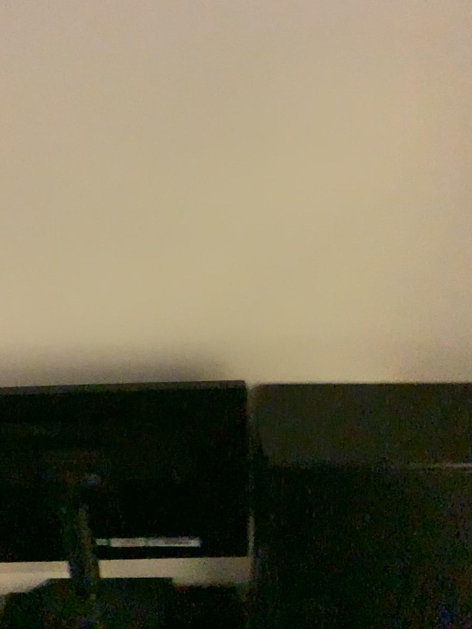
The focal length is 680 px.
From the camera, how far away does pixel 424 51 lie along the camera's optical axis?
0.94 metres

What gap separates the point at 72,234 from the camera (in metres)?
1.05

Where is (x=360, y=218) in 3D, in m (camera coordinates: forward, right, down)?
(1.05, 0.19, -0.15)

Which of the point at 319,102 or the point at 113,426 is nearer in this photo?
the point at 319,102

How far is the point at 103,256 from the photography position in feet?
3.51

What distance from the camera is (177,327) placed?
1133 mm

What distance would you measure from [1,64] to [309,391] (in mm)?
704

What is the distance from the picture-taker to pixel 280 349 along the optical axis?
3.79 feet

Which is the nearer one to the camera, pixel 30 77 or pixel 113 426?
pixel 30 77

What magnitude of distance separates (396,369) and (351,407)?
10 centimetres

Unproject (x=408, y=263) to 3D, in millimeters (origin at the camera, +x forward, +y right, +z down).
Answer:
(1081, 271, -81)

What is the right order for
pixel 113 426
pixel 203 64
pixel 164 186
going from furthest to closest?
pixel 113 426
pixel 164 186
pixel 203 64

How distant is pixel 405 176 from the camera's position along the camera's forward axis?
1.02 m

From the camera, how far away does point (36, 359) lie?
116cm

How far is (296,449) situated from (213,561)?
0.30 meters

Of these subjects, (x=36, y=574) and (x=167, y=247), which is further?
(x=36, y=574)

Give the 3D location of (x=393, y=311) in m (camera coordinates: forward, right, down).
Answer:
(1.12, 0.25, -0.01)

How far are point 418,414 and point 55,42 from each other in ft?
2.68

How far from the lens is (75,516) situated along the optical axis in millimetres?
1152

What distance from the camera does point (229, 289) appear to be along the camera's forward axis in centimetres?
110

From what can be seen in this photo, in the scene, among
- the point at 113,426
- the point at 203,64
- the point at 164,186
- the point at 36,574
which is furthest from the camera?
the point at 36,574

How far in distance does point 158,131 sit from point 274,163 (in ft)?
0.58

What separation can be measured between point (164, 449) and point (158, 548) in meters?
0.24
